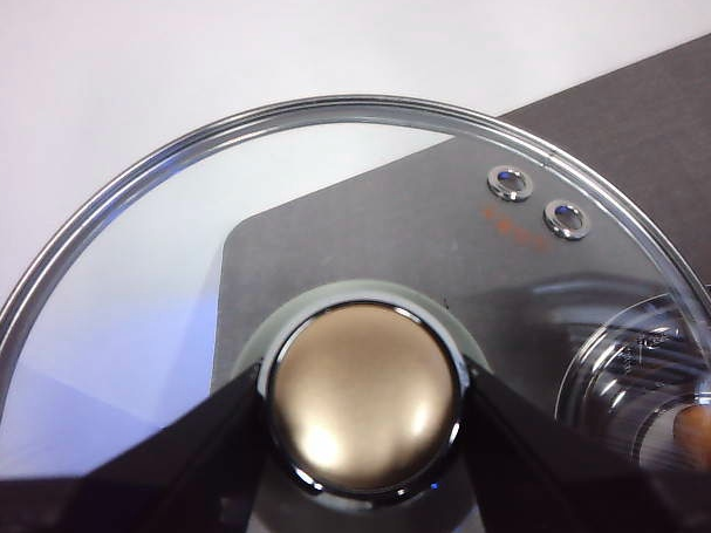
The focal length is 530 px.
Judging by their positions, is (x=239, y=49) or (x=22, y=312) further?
(x=239, y=49)

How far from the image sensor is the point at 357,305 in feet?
0.368

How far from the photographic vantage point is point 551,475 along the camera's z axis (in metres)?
0.079

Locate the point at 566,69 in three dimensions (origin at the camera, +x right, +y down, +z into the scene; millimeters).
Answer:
(294, -275, 741)

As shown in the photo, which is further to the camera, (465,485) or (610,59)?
(610,59)

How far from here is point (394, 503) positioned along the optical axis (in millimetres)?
100

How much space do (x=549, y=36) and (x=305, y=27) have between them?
33.4 cm

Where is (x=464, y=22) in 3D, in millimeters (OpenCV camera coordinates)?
(148, -331, 723)

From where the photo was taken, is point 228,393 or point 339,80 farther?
point 339,80

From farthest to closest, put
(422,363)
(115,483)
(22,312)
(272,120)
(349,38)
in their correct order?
(349,38) → (272,120) → (22,312) → (422,363) → (115,483)

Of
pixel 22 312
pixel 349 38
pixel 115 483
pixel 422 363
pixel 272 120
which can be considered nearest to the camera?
pixel 115 483

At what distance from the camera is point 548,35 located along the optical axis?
0.724 m

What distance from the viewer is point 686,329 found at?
189mm

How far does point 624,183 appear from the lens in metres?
0.637

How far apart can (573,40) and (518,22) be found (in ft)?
0.262

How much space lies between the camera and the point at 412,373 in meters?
0.106

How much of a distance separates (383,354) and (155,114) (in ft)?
2.404

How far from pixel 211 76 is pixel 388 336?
72.0cm

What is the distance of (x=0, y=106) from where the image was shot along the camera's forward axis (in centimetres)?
75.9

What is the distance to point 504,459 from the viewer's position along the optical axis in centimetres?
9.6

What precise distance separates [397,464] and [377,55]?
2.340 ft

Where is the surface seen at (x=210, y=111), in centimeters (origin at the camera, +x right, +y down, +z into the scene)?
(-20.0, -21.4, 74.0)
